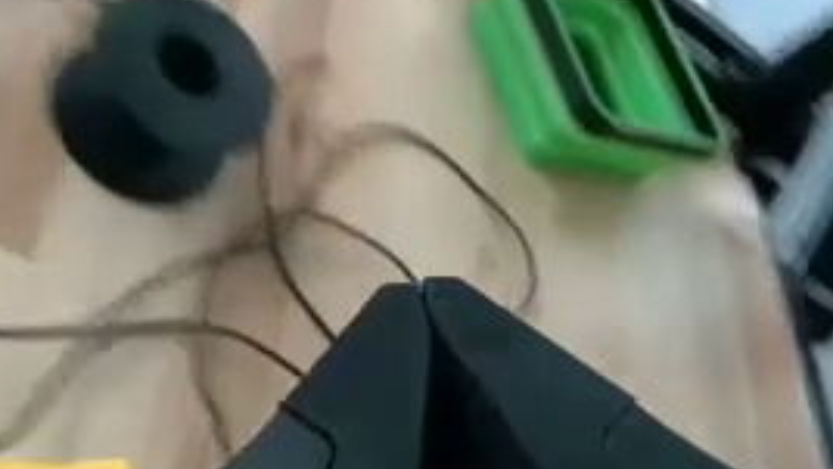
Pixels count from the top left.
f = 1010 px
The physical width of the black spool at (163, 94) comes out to 6.7 cm.
